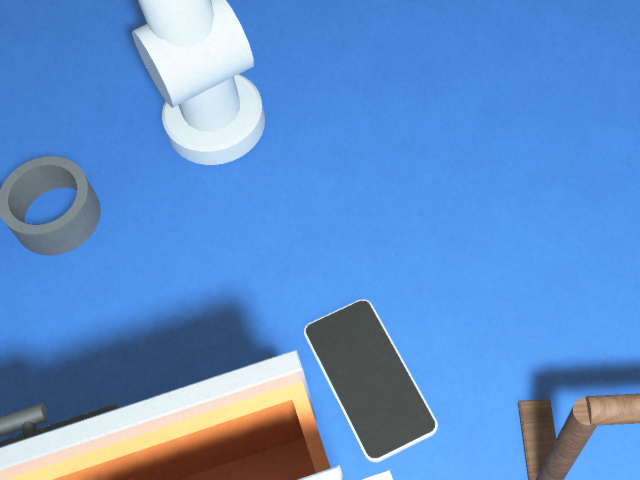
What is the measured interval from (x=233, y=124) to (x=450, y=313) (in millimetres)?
322

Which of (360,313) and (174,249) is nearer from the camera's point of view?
(360,313)

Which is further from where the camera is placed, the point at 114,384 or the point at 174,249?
the point at 174,249

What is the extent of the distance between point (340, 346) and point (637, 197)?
360 mm

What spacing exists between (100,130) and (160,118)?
72 mm

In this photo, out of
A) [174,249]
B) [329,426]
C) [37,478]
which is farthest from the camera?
[174,249]

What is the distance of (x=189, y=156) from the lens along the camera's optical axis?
40.47 inches

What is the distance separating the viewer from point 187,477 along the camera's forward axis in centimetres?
53.9

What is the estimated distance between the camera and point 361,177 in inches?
39.84

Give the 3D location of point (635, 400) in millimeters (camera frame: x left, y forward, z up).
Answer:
(-220, 630, -112)

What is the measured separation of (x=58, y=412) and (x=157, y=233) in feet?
0.716

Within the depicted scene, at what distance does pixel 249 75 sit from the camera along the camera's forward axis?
1.095 m

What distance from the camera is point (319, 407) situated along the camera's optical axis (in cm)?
88.8

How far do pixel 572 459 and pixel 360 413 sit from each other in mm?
226

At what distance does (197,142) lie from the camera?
101.0 centimetres

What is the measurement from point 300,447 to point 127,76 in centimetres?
69.1

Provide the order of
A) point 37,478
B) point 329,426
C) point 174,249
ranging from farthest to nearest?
point 174,249 > point 329,426 > point 37,478

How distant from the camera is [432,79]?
106.9 cm

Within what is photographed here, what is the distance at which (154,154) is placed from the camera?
1.050m

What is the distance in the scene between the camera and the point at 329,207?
39.24 inches

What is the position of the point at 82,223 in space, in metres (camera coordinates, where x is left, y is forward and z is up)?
(0.257, 0.979, 0.018)

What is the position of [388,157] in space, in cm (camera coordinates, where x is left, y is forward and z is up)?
(-7.7, 102.2, 9.3)
